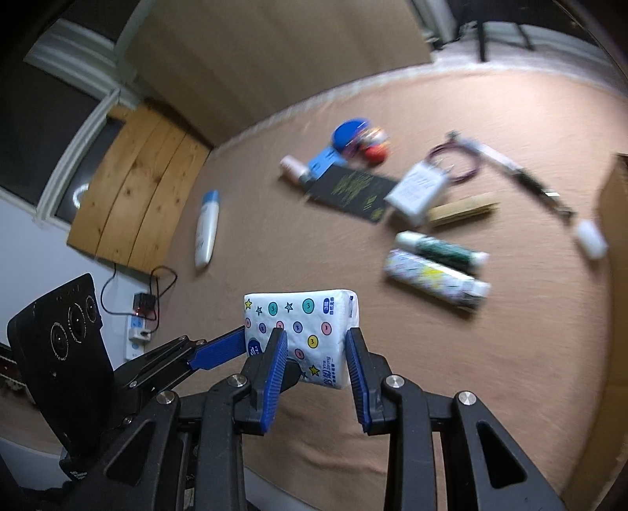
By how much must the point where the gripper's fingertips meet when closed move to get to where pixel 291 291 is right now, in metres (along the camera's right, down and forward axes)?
(-0.025, -0.018, 0.120)

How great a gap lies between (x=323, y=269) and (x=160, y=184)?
0.516 m

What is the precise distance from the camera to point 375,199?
0.223 metres

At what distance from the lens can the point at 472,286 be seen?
14.4 centimetres

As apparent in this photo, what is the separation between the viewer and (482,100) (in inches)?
6.95

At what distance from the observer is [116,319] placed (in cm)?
43.7

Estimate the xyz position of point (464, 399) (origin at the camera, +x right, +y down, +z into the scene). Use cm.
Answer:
(5.2, 4.4, 6.4)

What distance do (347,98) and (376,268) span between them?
0.936 feet

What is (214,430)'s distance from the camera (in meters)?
0.054

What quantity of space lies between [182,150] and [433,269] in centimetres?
65.2

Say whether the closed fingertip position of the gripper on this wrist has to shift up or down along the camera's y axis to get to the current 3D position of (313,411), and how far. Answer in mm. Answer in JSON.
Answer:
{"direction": "down", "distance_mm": 89}

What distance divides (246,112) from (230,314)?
426 mm

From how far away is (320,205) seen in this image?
263 millimetres

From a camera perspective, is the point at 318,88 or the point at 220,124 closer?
the point at 318,88

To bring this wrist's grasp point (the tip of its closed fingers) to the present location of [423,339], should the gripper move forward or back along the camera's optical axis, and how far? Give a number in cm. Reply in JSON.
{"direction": "forward", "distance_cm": 3.5}

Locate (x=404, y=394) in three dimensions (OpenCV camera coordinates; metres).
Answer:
(0.030, 0.041, 0.071)

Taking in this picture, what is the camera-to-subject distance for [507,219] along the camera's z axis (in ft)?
0.480

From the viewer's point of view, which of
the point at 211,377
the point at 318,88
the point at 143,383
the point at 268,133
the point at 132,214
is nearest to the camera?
the point at 143,383

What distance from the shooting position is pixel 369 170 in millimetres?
240

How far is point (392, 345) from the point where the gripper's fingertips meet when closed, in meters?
0.078

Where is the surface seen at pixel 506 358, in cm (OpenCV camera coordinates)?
(13.4, 6.0, 12.2)

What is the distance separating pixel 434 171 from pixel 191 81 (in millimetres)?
533

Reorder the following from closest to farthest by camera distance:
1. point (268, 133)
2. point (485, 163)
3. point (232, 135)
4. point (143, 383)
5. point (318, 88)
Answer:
point (143, 383)
point (485, 163)
point (318, 88)
point (268, 133)
point (232, 135)

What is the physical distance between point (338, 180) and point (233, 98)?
36.3cm

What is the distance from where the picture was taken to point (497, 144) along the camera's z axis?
0.161 m

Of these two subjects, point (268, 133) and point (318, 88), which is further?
point (268, 133)

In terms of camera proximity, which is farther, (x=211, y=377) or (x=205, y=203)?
(x=205, y=203)
